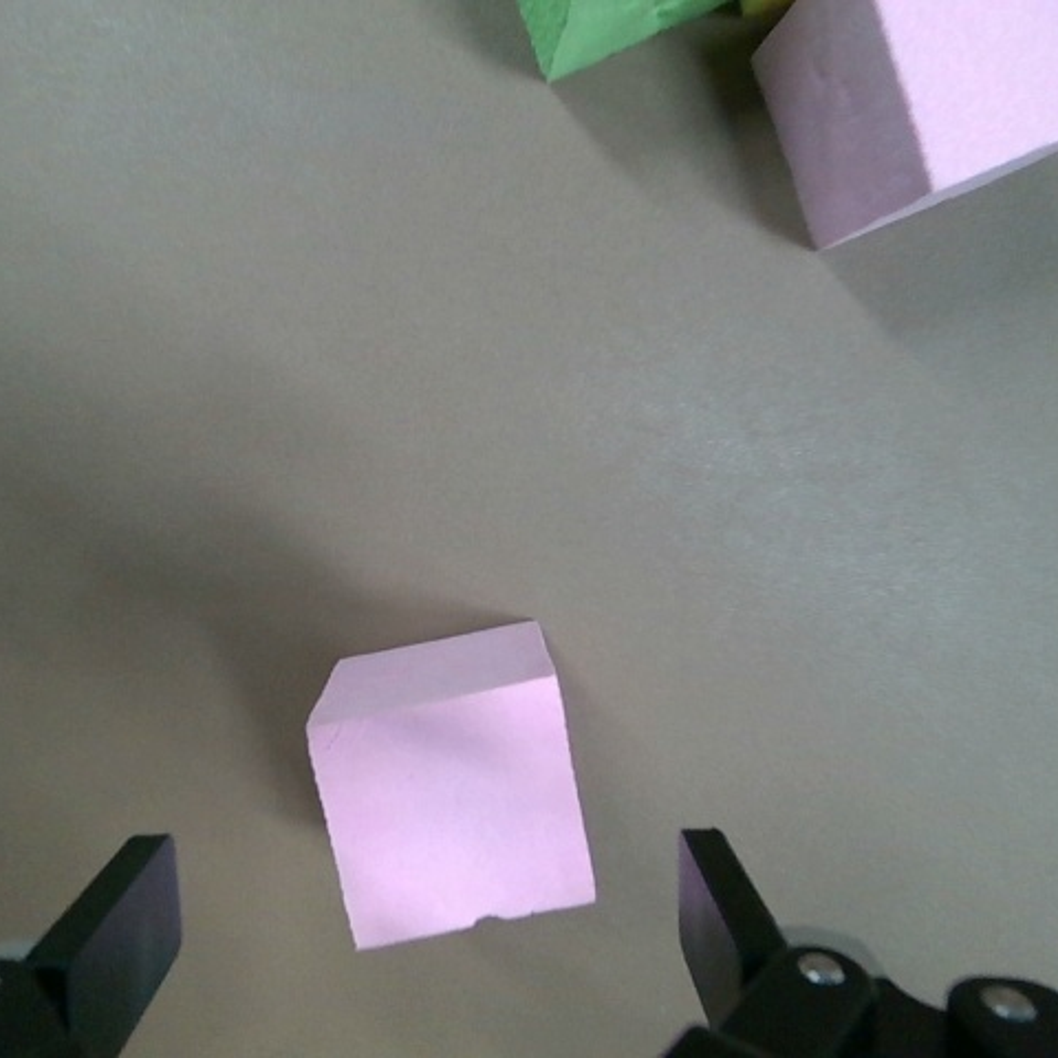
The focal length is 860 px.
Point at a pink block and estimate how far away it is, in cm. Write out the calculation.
Location: (439, 739)
Edge pixels: (324, 810), (570, 760)
Span in the image = √((570 - 324)² + (810 - 760)²) = 251 px
Physical span ≈ 6.0 cm
Distance from the camera = focal length · physical span / span in the image = 860 · 6.0 / 251 = 20.6 cm
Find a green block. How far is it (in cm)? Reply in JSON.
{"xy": [576, 34], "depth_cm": 21.4}
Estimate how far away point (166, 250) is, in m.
0.240
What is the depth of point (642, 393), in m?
0.250
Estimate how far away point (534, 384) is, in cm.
24.9
